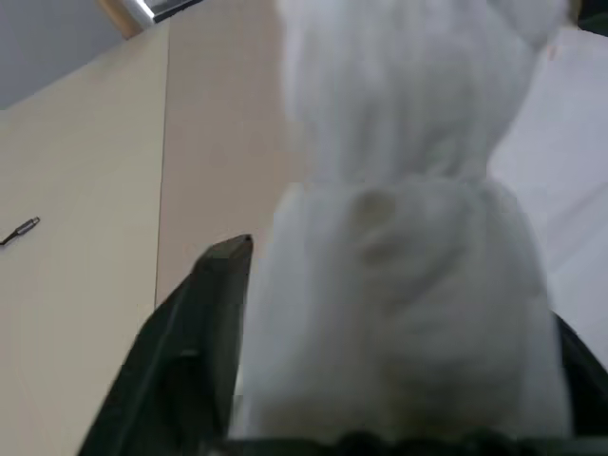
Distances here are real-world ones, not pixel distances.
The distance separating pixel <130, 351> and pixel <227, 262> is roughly 0.024 meters.
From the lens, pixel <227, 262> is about 0.077 meters away.
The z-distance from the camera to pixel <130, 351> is 0.067 meters.
